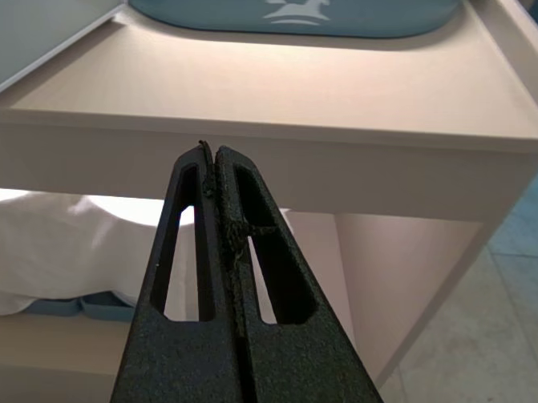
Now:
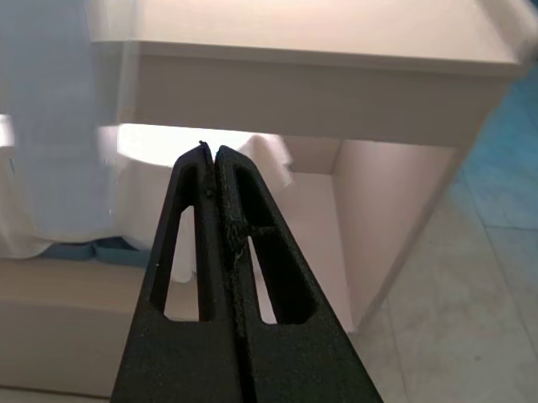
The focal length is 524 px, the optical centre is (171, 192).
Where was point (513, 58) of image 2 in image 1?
out of view
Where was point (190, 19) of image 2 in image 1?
[179, 85]
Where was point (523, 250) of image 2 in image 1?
[533, 279]
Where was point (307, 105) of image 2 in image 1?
[314, 181]
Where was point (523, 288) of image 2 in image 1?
[535, 321]
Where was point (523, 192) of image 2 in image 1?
[530, 217]
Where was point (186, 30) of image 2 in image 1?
[174, 99]
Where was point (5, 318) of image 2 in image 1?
out of view
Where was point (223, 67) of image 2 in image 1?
[217, 143]
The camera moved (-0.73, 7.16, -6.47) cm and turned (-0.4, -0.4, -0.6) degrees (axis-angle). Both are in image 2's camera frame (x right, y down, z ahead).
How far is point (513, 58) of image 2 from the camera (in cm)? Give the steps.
Match in image 1: out of view, so can't triangulate
Depth ≈ 44.4 cm
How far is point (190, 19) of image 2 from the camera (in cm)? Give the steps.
Match in image 1: (179, 85)
Lens distortion: small
Without the rotation = (179, 85) rotated by (0.4, 0.4, 0.6) degrees = (184, 81)
Disparity in y = 81 - 19 = 62 px
Pixels from centre = 81 - 192 = -111 px
Depth = (focal length × move down - pixels from centre × move ahead) / disparity = (524 × 7.16 - (-111) × (-6.47)) / 62 = (3751.84 - 718.17) / 62 = 3033.67 / 62 = 48.9 cm
